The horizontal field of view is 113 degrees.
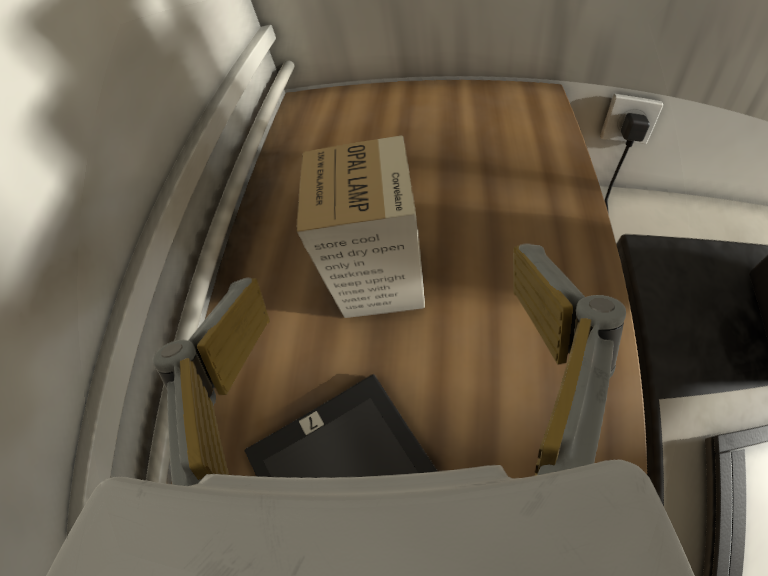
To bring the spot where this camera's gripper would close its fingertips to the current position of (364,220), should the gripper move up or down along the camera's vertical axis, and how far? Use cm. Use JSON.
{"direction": "up", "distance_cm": 4.0}

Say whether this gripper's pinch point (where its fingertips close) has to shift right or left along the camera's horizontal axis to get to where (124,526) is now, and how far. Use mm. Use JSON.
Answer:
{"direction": "left", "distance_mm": 41}

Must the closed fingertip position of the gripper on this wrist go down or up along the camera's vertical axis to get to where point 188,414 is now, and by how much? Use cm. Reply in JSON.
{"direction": "down", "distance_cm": 3.3}

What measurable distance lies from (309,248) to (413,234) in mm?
63

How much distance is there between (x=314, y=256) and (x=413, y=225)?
65 mm

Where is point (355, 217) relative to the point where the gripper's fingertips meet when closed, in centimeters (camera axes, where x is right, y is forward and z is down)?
(-1.6, 4.2, -4.2)

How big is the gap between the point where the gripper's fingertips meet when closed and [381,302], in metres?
0.132

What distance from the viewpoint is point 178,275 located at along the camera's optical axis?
305 millimetres

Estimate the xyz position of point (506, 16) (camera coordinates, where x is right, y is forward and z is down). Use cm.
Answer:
(14.6, 37.1, -32.3)

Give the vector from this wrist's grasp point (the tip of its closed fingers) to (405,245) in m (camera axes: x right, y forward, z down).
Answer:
(0.013, 0.065, -0.028)

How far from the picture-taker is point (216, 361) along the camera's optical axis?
0.134 meters

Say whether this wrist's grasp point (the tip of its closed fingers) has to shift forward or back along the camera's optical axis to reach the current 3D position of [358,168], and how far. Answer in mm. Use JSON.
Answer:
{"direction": "forward", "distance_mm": 60}

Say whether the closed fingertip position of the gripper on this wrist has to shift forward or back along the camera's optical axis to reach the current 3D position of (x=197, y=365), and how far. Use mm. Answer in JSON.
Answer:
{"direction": "back", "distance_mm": 44}

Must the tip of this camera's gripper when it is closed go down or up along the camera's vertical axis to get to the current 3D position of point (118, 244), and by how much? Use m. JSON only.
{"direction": "up", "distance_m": 0.033}

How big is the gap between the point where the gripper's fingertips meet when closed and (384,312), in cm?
15.0

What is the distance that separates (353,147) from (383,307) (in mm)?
129

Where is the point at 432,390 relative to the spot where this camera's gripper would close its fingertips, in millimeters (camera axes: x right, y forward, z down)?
(37, 115, 76)

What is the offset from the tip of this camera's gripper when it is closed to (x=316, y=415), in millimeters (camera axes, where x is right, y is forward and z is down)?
(-51, 105, 93)

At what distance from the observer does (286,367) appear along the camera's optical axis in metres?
0.312

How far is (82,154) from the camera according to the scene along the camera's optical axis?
189 millimetres
